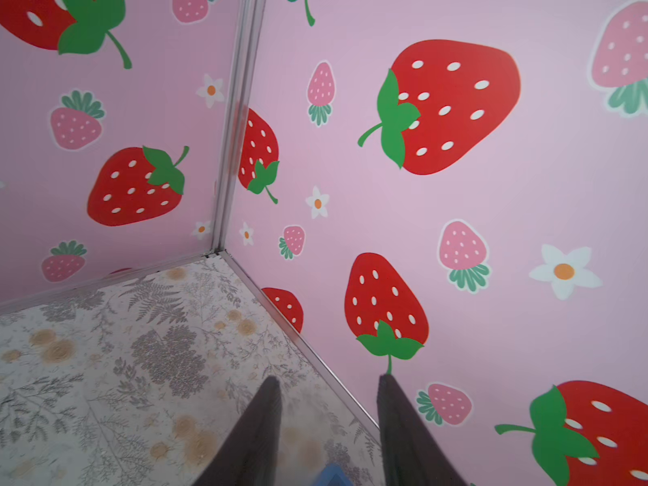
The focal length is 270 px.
Find the real distance, not the image one, between the point at (510, 156) and the point at (512, 248). Answer in cm. Round it. Answer in a sentence.
The actual distance between the point at (510, 156) and the point at (512, 248) is close to 11 centimeters.
camera distance: the point at (261, 133) less than the point at (512, 248)? Reply YES or NO.
NO.
Of the point at (126, 433) and the point at (510, 156), which one is farther from the camera? Answer in a sentence.
Comparing the point at (126, 433) and the point at (510, 156), the more distant object is the point at (126, 433).
distance from camera to the point at (121, 378) (cm)? Round it. Answer in a sentence.
The estimated depth of the point at (121, 378) from the camera is 46 centimeters.
